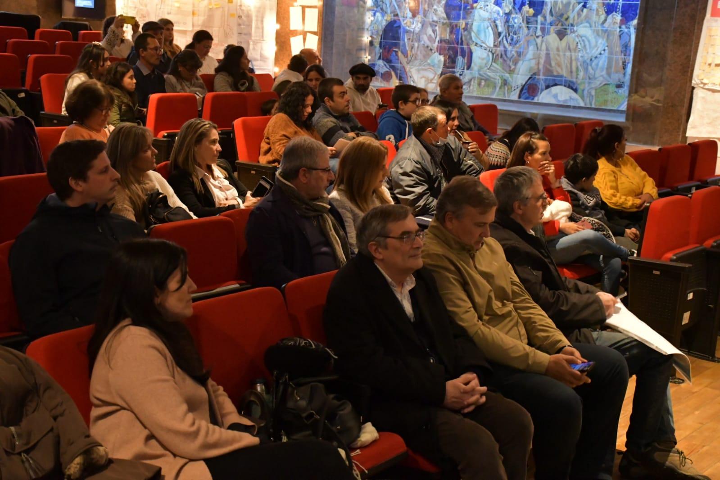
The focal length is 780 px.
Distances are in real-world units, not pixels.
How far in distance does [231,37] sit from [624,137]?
810 centimetres

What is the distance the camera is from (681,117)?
8.17 m

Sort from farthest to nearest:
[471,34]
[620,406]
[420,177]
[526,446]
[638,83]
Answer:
[471,34] → [638,83] → [420,177] → [620,406] → [526,446]

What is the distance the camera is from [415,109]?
20.4 ft

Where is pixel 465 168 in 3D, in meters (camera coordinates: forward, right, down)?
(5.36, 0.73, -0.49)

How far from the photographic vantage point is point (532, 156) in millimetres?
4828

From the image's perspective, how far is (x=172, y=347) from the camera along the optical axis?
2.04m

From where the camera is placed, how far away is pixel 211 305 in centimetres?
239

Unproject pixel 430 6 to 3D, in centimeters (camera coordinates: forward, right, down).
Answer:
(1107, 100, -334)

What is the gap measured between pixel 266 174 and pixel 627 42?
5.63 m

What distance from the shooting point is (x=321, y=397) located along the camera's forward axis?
87.5 inches

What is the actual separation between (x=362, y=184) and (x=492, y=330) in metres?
1.15

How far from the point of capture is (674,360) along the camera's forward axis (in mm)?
3090

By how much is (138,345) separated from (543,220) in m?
3.07

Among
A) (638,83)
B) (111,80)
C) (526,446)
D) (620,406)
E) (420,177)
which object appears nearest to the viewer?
(526,446)

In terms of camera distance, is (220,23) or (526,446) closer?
(526,446)

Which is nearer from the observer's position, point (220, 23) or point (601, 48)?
point (601, 48)

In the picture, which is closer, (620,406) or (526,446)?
(526,446)

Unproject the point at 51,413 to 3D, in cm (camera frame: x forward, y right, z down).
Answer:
(184, -73, 41)

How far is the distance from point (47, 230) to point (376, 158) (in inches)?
62.0

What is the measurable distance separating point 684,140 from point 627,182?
3081 millimetres

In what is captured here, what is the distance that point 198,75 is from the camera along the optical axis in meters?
8.05

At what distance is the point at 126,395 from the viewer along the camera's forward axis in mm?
1914
